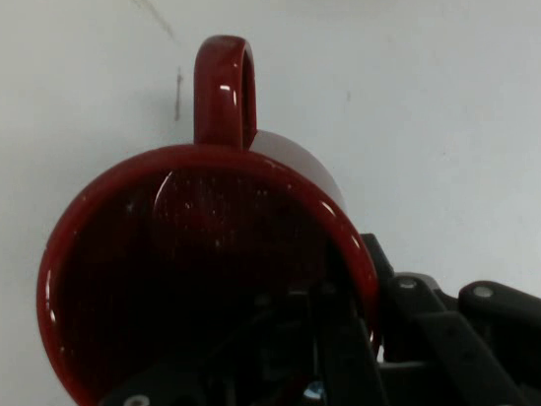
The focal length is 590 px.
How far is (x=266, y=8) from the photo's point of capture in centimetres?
33.3

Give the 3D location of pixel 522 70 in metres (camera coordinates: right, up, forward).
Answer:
(0.130, 0.069, 0.314)

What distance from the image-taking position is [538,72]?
0.31 meters

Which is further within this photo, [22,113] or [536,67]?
[22,113]

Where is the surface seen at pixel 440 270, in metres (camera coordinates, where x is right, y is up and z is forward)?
(0.089, -0.036, 0.318)

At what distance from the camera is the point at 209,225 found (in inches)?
8.93

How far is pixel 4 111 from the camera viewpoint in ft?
1.14

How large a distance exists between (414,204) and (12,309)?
235 millimetres

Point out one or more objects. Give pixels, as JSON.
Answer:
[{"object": "red mug", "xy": [206, 270]}]

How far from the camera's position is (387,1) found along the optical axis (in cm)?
32.5

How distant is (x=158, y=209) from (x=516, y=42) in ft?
0.69

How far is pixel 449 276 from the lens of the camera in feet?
1.04

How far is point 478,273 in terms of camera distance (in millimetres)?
316

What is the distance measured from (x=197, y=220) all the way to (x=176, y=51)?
0.15 metres

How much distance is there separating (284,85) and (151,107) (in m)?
0.08

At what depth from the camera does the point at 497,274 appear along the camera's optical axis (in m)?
0.32

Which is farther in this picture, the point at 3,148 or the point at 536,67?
the point at 3,148
